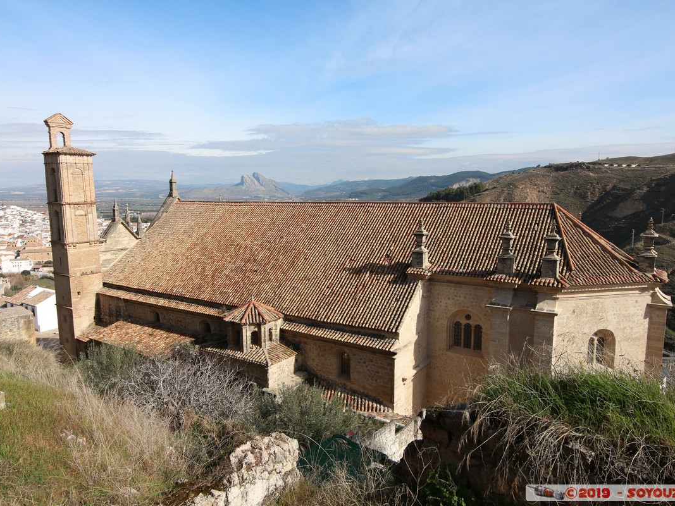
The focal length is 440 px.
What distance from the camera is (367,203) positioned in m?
22.2

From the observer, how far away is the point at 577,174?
7517 cm

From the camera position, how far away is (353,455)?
9122mm

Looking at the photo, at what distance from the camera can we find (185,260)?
78.5ft

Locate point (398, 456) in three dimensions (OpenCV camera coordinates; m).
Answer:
(1.54, 5.17, 11.07)

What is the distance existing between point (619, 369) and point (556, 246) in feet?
31.2

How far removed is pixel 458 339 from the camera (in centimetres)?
1794

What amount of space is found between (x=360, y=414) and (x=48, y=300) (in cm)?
4993

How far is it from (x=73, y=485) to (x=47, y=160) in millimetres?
21501

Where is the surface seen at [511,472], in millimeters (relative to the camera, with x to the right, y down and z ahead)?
(2301, 2900, 5751)

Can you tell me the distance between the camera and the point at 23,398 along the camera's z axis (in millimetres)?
10702

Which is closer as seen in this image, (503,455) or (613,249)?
(503,455)

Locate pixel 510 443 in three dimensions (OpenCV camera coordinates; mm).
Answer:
(2277, 2506, 5731)

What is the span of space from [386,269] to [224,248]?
376 inches

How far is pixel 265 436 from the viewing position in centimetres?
831

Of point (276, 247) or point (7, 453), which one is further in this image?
point (276, 247)

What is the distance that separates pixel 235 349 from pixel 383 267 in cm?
709

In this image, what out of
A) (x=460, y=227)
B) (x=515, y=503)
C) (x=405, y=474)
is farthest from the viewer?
(x=460, y=227)

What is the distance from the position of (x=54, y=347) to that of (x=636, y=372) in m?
40.0

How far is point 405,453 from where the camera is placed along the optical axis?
728cm

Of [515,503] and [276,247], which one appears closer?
[515,503]

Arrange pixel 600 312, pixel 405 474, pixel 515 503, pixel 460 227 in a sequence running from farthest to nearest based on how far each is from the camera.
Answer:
pixel 460 227, pixel 600 312, pixel 405 474, pixel 515 503

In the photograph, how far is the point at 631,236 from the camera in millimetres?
49047
